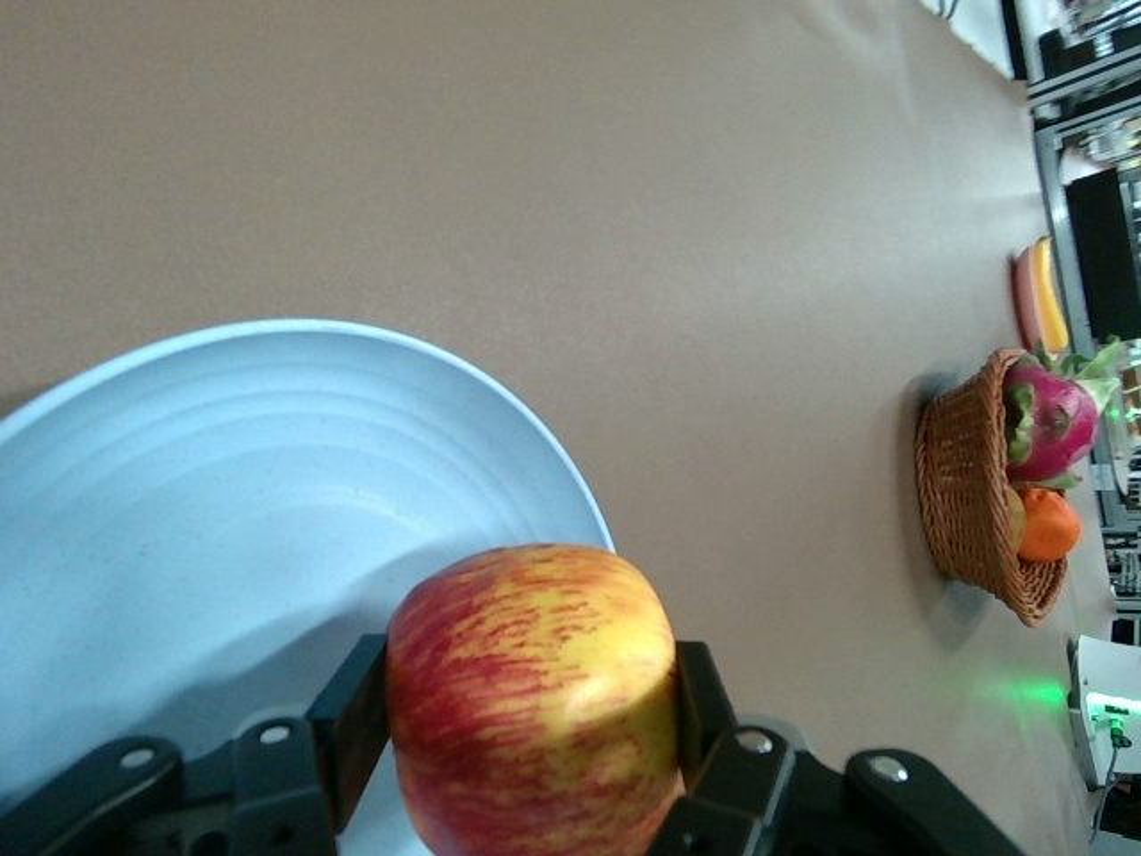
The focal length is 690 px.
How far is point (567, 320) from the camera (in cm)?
27.3
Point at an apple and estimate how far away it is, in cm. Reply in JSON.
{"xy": [532, 678], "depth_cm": 12.5}
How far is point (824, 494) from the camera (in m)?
0.438
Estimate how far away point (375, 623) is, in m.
0.192
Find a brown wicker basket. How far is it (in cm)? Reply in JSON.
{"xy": [960, 444], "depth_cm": 55.0}
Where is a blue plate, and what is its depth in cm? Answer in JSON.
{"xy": [227, 500], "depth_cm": 16.6}
